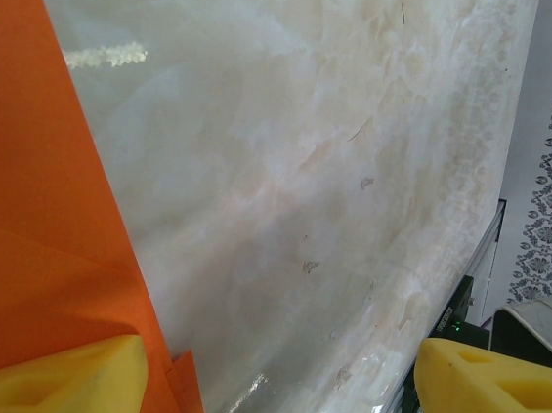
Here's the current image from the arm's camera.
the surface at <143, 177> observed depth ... 9 centimeters
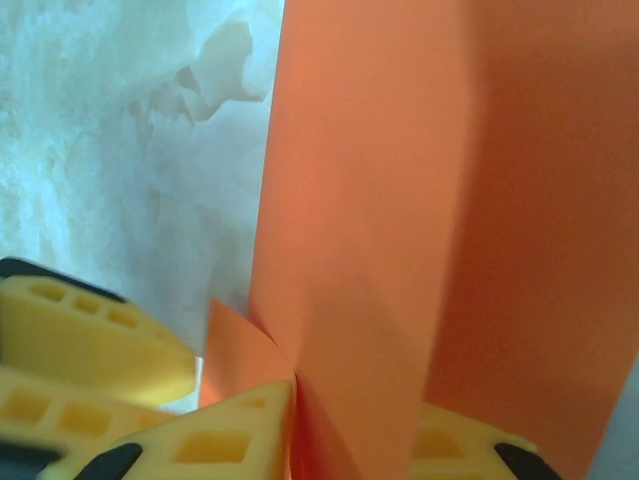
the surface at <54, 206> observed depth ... 23 centimeters
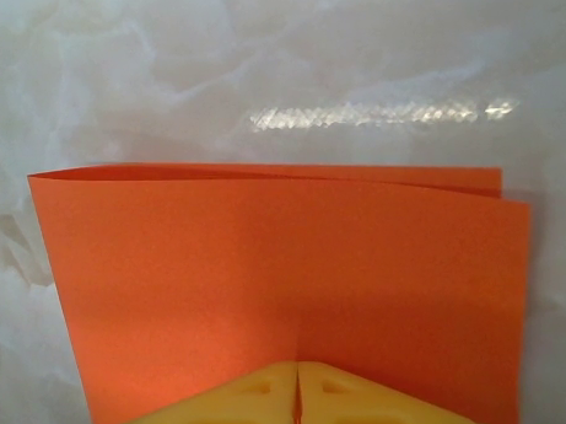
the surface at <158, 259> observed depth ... 10 centimeters
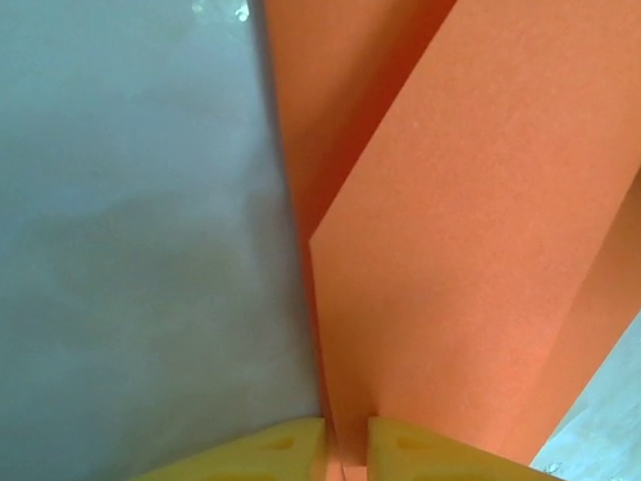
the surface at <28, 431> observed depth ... 7 centimeters
